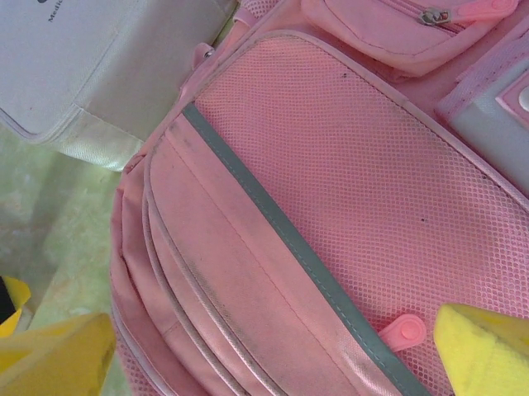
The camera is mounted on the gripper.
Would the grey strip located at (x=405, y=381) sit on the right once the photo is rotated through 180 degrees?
no

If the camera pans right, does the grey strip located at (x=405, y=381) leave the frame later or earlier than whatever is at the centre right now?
later

